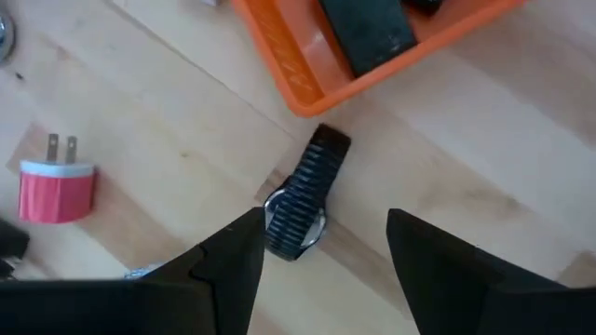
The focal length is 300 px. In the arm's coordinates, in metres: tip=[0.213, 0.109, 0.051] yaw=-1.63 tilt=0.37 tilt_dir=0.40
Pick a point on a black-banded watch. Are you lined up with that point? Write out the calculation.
Black-banded watch: at (303, 201)
Spot straight below the gripper: (336, 197)
Error right in the image: about -0.015 m
Error up in the image: about 0.001 m
Image right, in the arm's axes = (cos(yaw), sin(yaw)) = (cos(-1.63), sin(-1.63)) = (-0.059, -0.998)
Image up, in the arm's axes = (-sin(yaw), cos(yaw)) = (0.998, -0.059)
Move = error right * image right + error up * image up = -0.015 * (-0.059, -0.998) + 0.001 * (0.998, -0.059) = (0.002, 0.015) m
New position = tip + move = (0.213, 0.109) + (0.002, 0.015) = (0.215, 0.124) m
Length of the move = sqrt(0.002^2 + 0.015^2) = 0.015 m
Lined up (within 0.02 m)? 0.015 < 0.02, so yes
